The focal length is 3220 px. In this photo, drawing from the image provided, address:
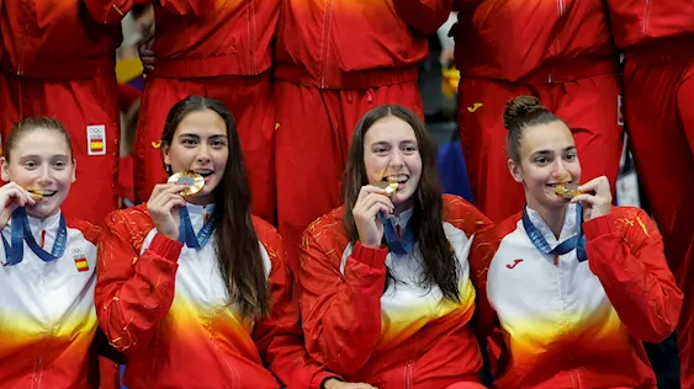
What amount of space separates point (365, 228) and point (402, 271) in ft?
1.83

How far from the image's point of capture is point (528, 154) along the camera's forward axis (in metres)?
9.07

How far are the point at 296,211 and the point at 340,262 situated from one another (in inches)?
30.6

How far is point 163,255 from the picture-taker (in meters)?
8.69

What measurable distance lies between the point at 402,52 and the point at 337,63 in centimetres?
21

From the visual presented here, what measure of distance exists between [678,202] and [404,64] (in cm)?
95

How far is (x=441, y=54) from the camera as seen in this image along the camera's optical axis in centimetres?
1480

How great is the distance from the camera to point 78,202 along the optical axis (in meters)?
9.97

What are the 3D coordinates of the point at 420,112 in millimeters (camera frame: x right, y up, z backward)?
(230, 255, -10032)

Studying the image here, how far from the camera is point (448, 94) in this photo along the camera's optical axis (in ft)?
48.4

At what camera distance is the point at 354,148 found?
934 centimetres

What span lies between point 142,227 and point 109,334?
1.51 feet

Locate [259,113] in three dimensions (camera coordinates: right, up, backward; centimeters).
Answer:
(-27, 25, -1009)

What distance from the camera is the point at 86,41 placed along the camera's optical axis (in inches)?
398

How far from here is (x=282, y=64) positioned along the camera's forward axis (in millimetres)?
10159

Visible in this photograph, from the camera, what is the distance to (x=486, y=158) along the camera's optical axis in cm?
996

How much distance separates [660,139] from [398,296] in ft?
3.96

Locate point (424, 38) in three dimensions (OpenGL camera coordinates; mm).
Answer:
(247, 496, -10262)
